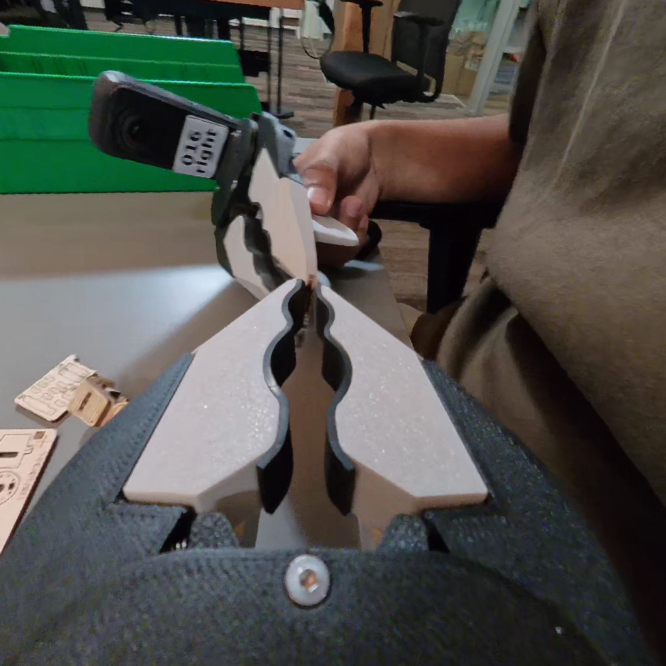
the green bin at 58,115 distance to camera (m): 0.299
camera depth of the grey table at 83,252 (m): 0.292
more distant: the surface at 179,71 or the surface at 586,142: surface at 179,71
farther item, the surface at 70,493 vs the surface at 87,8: surface at 87,8
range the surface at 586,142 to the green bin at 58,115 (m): 0.376
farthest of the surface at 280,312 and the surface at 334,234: surface at 334,234
